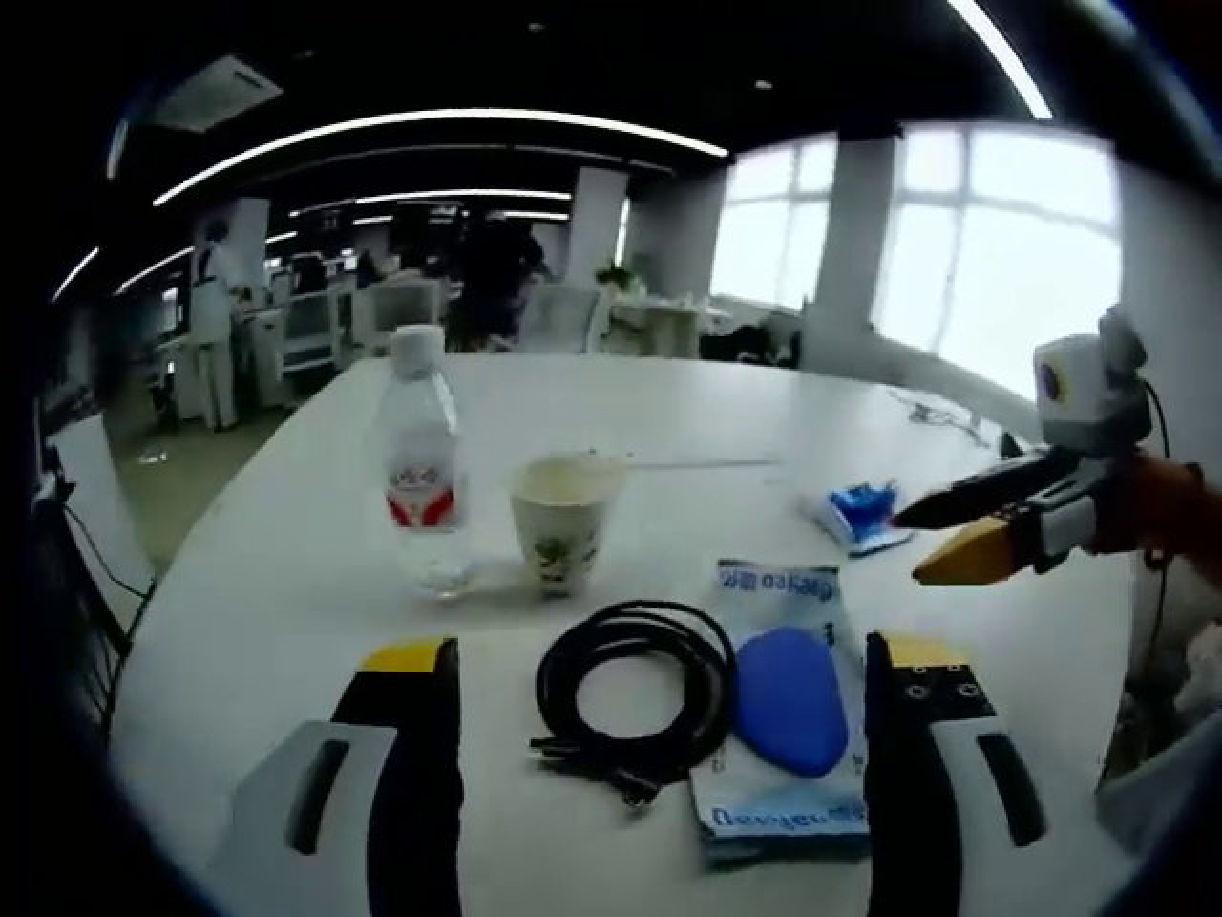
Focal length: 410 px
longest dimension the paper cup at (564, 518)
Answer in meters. 0.088 m
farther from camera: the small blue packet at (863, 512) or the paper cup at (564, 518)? the small blue packet
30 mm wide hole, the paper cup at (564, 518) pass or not no
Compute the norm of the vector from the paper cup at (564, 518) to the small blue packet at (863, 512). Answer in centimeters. 32.7 cm
